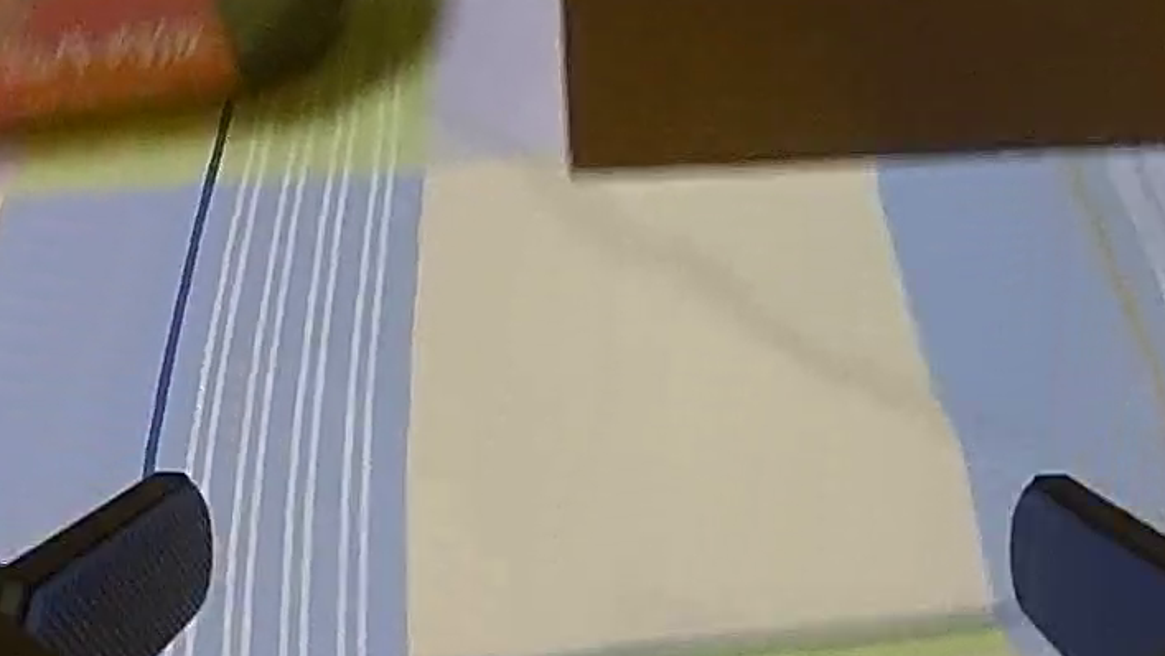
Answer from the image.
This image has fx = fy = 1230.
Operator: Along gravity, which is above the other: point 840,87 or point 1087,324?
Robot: point 840,87
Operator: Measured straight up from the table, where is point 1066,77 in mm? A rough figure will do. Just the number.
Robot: 34
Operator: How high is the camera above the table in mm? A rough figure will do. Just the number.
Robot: 276
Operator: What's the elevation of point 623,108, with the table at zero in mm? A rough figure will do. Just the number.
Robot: 28
